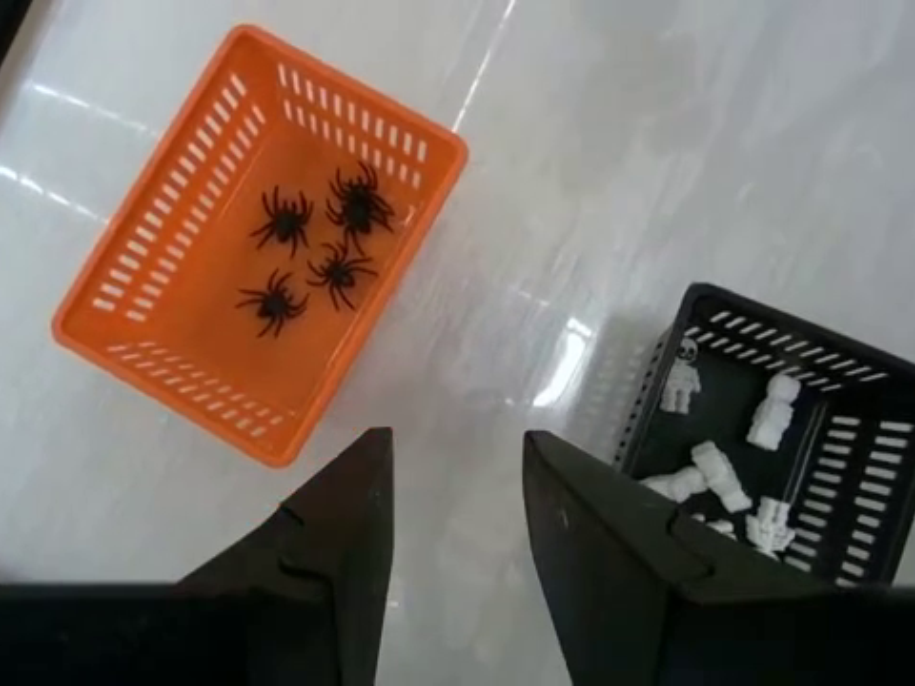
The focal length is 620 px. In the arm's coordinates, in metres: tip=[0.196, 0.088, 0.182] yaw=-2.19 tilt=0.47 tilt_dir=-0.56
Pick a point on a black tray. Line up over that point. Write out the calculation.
Black tray: pixel (914, 408)
Spot straight below the gripper: (440, 436)
Error right in the picture: about 0.193 m
Error up in the picture: about 0.010 m
Picture right, in the arm's axes = (cos(yaw), sin(yaw)) = (cos(-2.19), sin(-2.19)) = (-0.580, -0.814)
Picture up, in the arm's axes = (-sin(yaw), cos(yaw)) = (0.814, -0.580)
Move = error right * picture right + error up * picture up = 0.193 * (-0.580, -0.814) + 0.010 * (0.814, -0.580) = (-0.104, -0.163) m
Target = tip + move = (0.196, 0.088) + (-0.104, -0.163) = (0.092, -0.075) m
Length of the move = sqrt((-0.104)^2 + (-0.163)^2) = 0.193 m
Already lined up (within 0.02 m)? 0.193 >= 0.02, so no
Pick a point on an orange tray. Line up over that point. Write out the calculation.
Orange tray: pixel (153, 307)
Spot straight below the gripper: (440, 436)
Error right in the picture: about -0.134 m
Error up in the picture: about 0.060 m
Picture right, in the arm's axes = (cos(yaw), sin(yaw)) = (cos(-2.19), sin(-2.19)) = (-0.580, -0.814)
Picture up, in the arm's axes = (-sin(yaw), cos(yaw)) = (0.814, -0.580)
Move = error right * picture right + error up * picture up = -0.134 * (-0.580, -0.814) + 0.060 * (0.814, -0.580) = (0.127, 0.074) m
Target = tip + move = (0.196, 0.088) + (0.127, 0.074) = (0.323, 0.162) m
Length of the move = sqrt(0.127^2 + 0.074^2) = 0.147 m
Already lined up (within 0.02 m)? 0.147 >= 0.02, so no
